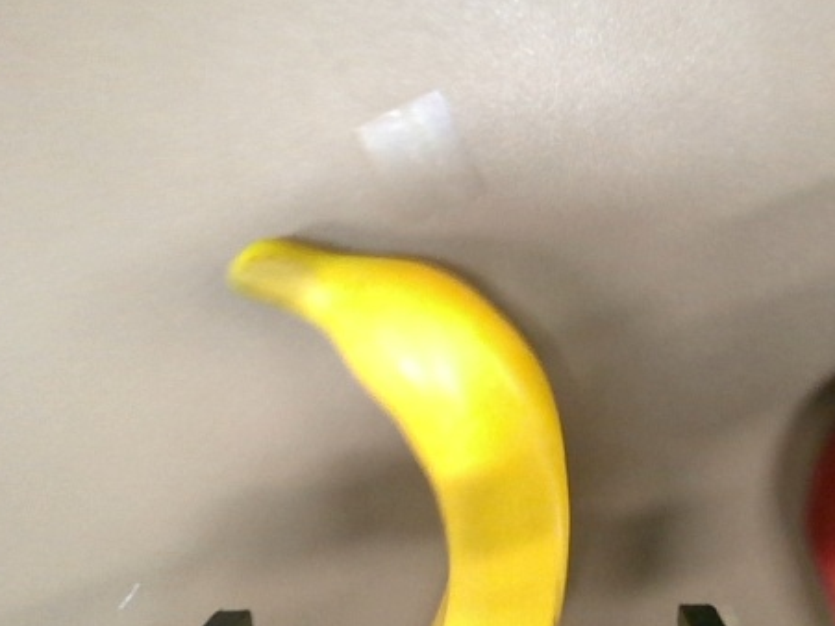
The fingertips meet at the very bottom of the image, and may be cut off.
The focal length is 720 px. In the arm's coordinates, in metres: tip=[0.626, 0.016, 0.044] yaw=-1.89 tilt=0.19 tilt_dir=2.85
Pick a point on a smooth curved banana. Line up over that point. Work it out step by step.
Smooth curved banana: at (474, 513)
Where the gripper would land: (472, 587)
Gap right in the picture: about 0.002 m
Gap up in the picture: about 0.021 m
Picture right, in the arm's axes = (cos(yaw), sin(yaw)) = (cos(-1.89), sin(-1.89)) = (-0.314, -0.949)
Picture up, in the arm's axes = (-sin(yaw), cos(yaw)) = (0.949, -0.314)
Move = gap right * picture right + gap up * picture up = 0.002 * (-0.314, -0.949) + 0.021 * (0.949, -0.314) = (0.019, -0.008) m
Goal = tip + move = (0.626, 0.016) + (0.019, -0.008) = (0.645, 0.008) m
Length of the move = sqrt(0.019^2 + (-0.008)^2) = 0.021 m
Lined up before the move (within 0.02 m)? 0.021 >= 0.02, so no
